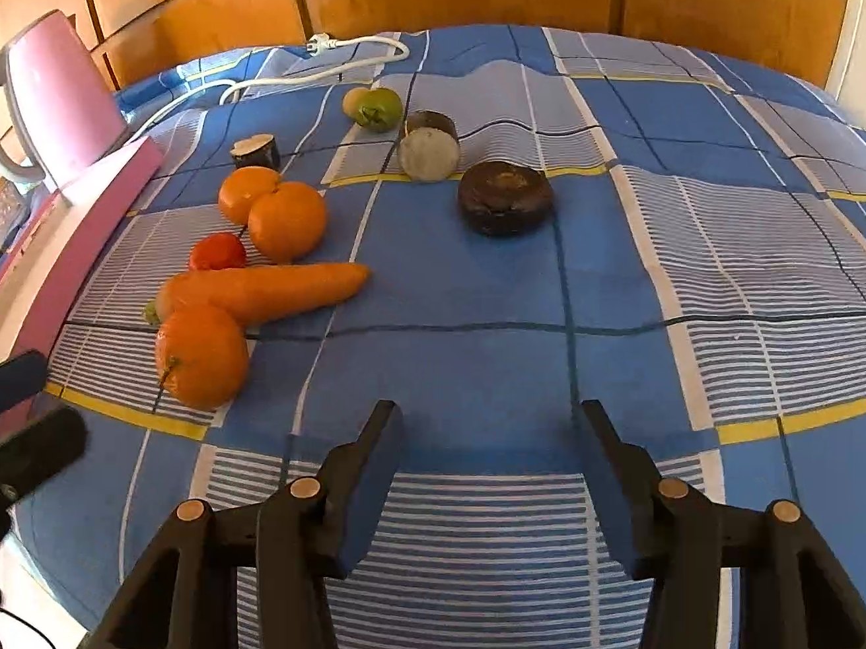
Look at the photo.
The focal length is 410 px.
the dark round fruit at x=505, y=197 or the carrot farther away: The dark round fruit.
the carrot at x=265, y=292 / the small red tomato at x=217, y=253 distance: 4.8 cm.
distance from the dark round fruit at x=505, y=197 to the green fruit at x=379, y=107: 13.5 cm.
